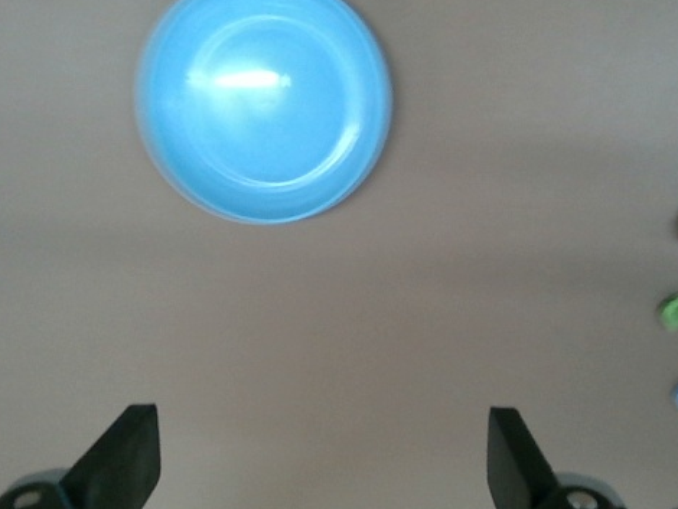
Query: How far off is the spot at pixel 414,382 from whoever took this picture? Measure in centimeters.
Result: 53.2
Query: What's the camera's distance to the spot at pixel 85,35? Measure in centimeters.
Result: 46.2
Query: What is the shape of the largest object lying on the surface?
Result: Round, like a disc
Query: How far off is the blue plate near 264,95 from whoever took this picture? Measure in centimeters.
Result: 46.0
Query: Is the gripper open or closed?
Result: The gripper is open.
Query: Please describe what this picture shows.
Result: The picture shows a shiny blue plate on a plain greyish-beige surface, with two dark gripper fingers at the bottom and a small part of a green object at the right edge.
